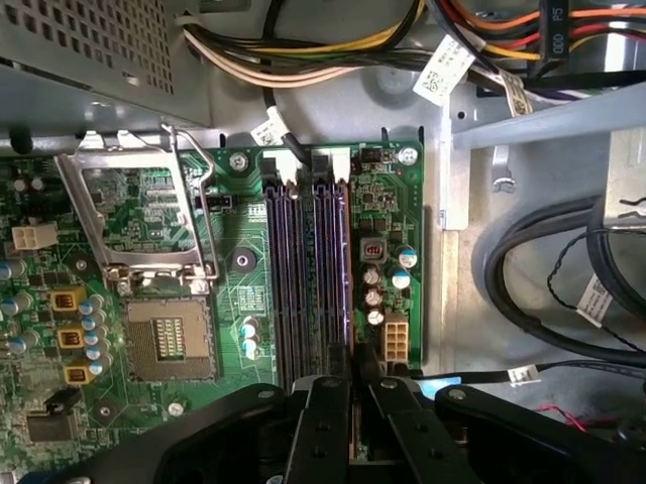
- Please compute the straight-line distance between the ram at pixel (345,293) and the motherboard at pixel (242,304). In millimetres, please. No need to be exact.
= 48
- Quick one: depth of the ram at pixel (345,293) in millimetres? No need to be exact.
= 171
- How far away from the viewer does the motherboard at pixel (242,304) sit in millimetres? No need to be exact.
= 183
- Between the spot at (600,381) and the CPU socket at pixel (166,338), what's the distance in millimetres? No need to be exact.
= 215
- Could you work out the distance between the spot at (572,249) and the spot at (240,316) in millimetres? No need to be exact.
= 160
